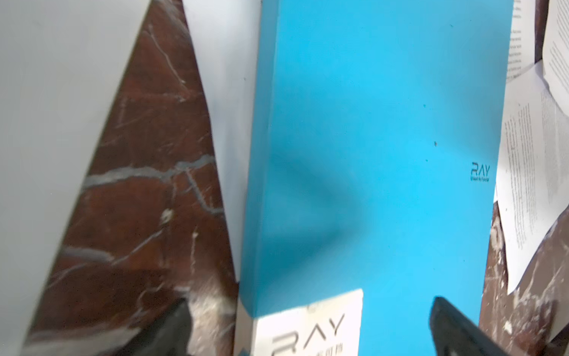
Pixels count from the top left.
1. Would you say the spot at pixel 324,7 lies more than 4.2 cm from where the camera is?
yes
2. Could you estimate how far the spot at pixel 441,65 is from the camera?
14 cm
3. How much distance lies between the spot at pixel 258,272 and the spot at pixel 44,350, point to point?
7 cm
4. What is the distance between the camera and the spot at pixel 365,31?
11 cm
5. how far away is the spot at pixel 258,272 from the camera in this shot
10 cm
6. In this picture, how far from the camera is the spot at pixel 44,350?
9 cm
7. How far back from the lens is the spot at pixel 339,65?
10 cm
